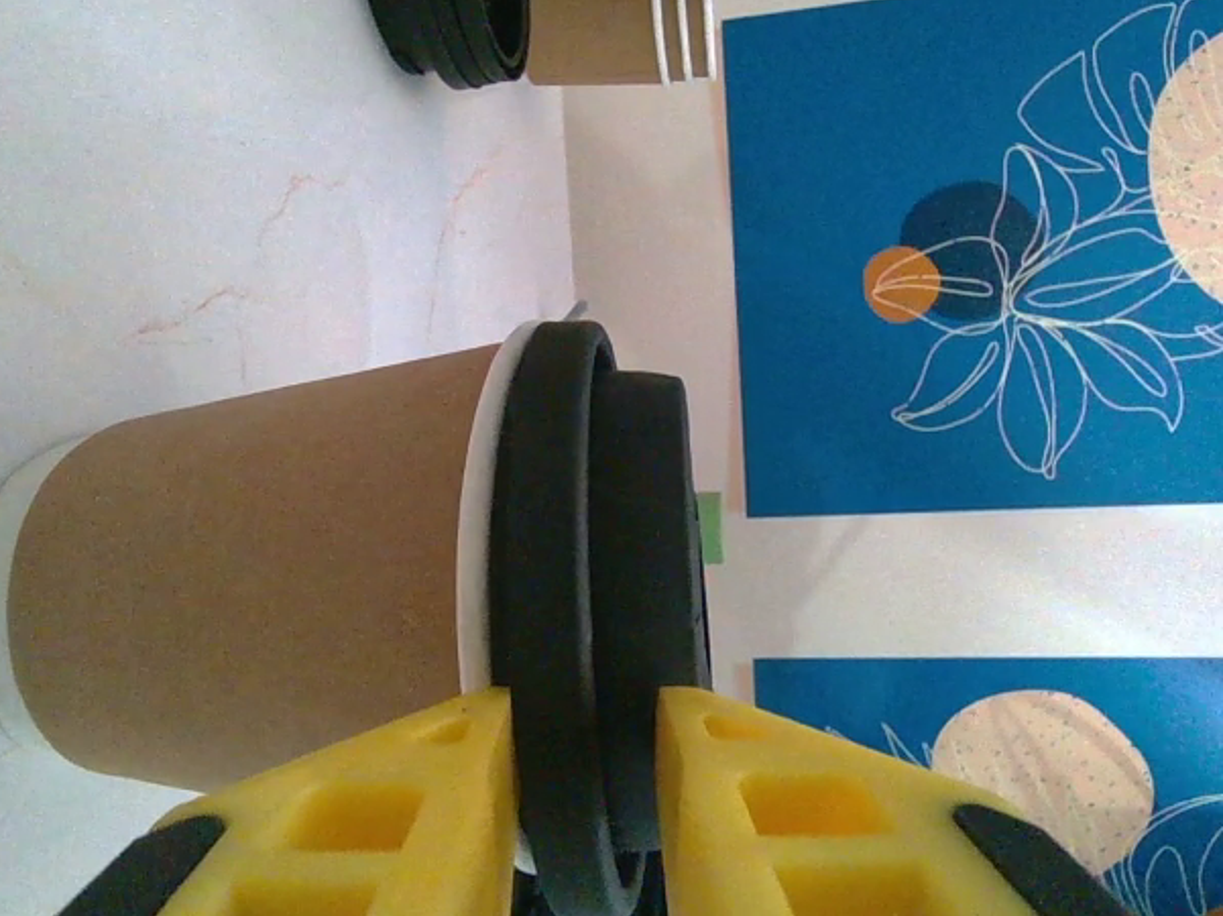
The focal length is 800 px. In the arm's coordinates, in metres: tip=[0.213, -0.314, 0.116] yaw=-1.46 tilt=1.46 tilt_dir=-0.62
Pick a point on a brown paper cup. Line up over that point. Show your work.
Brown paper cup: pixel (216, 589)
Where the gripper would land: (586, 728)
Error right in the image ≈ 0.001 m
Error up in the image ≈ 0.018 m
Image right, in the arm's axes = (cos(yaw), sin(yaw)) = (cos(-1.46), sin(-1.46)) = (0.111, -0.994)
Image up, in the arm's axes = (-sin(yaw), cos(yaw)) = (0.994, 0.111)
Move = error right × image right + error up × image up = 0.001 × (0.111, -0.994) + 0.018 × (0.994, 0.111) = (0.018, 0.001) m
New position = tip + move = (0.213, -0.314) + (0.018, 0.001) = (0.231, -0.313) m
Distance to move = √(0.018² + 0.001²) = 0.018 m
Lined up before the move (within 0.02 m)? 0.018 < 0.02, so yes
